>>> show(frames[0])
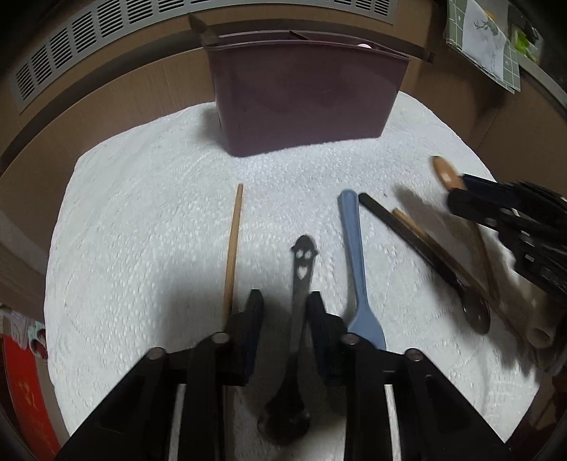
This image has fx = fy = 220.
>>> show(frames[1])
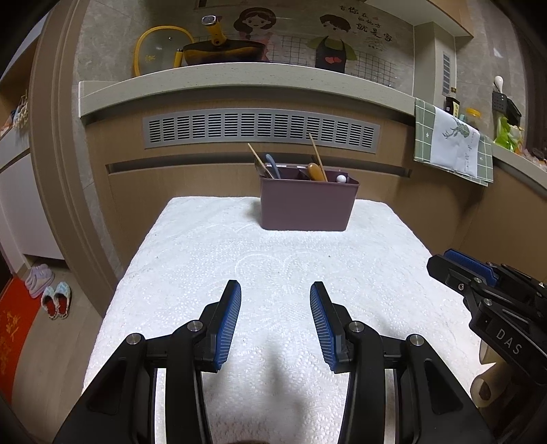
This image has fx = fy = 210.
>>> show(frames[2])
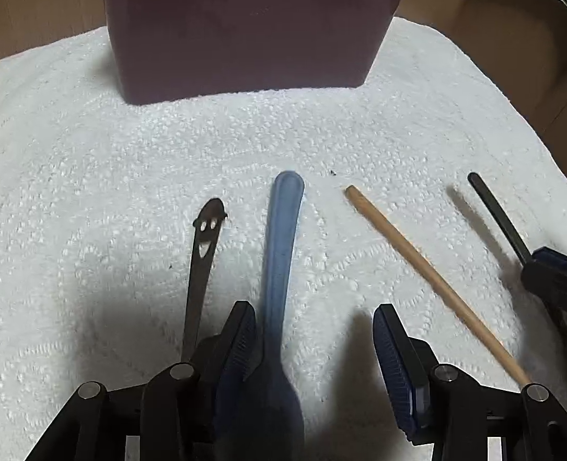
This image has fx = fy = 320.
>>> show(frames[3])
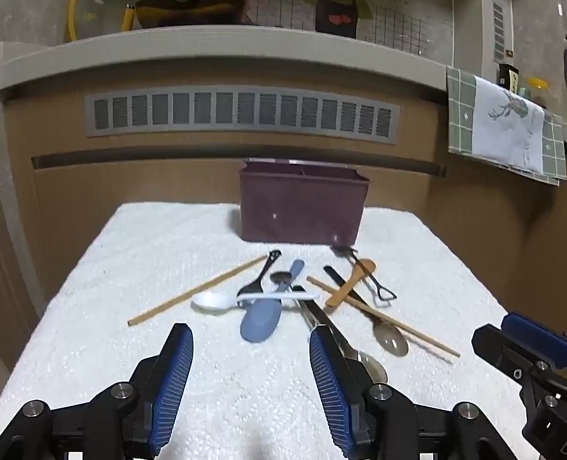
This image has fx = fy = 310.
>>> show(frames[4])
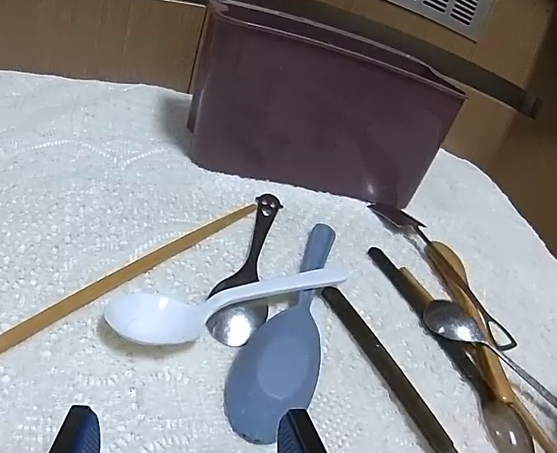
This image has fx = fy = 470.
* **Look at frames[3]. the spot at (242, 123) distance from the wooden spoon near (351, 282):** 33 cm
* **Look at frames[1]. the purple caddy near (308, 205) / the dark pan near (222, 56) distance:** 57 cm
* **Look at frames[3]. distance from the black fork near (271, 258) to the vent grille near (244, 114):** 27 cm
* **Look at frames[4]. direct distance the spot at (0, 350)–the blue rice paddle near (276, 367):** 11 cm
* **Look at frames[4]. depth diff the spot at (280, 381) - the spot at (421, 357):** -6 cm
